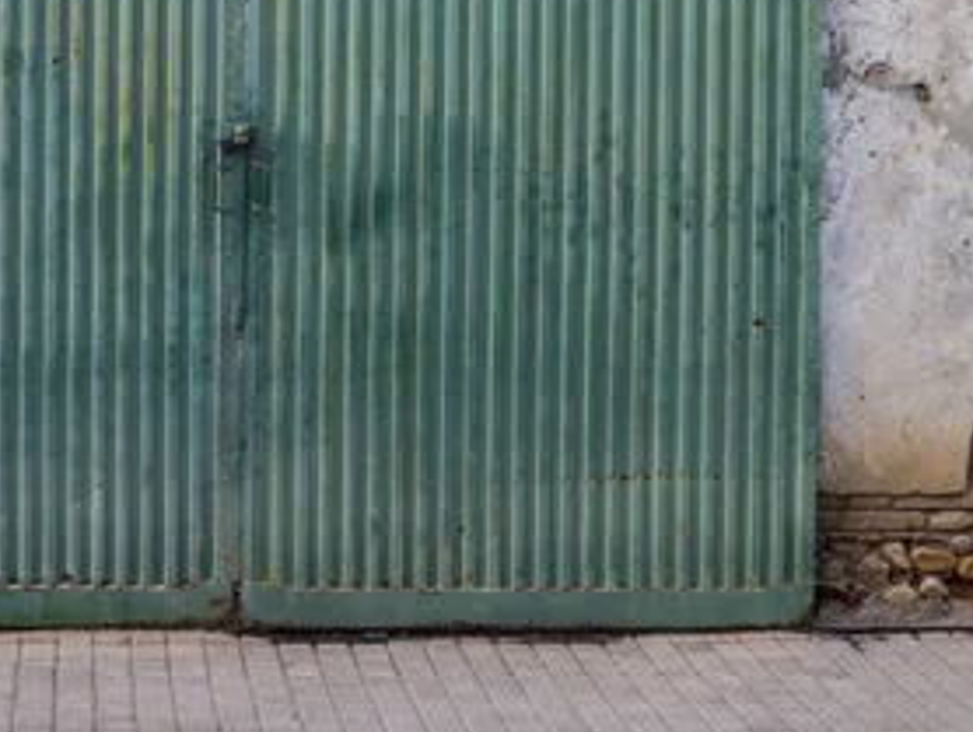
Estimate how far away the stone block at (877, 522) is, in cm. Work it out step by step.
Edge pixels: (825, 523), (926, 523)
Real size ≈ 28.2 cm
Apparent size = 926 − 825 = 101 px
Focal length ≈ 2430 px
Depth = focal length × real size ÷ apparent size = 2430 × 28.2 ÷ 101 = 678.5 cm
